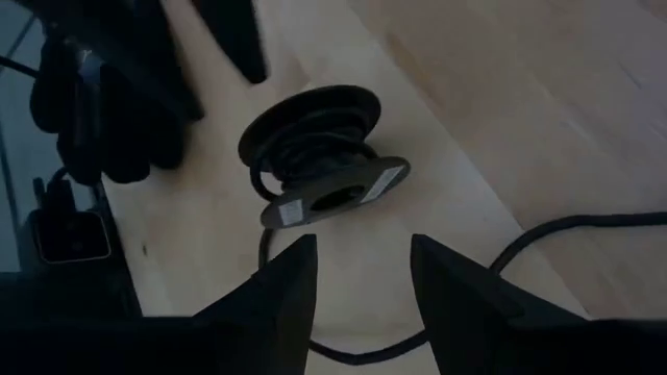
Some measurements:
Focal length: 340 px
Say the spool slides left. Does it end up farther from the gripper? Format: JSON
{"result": true}
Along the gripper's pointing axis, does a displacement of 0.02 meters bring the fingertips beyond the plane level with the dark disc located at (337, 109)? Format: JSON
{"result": false}
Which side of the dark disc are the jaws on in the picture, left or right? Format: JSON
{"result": "right"}
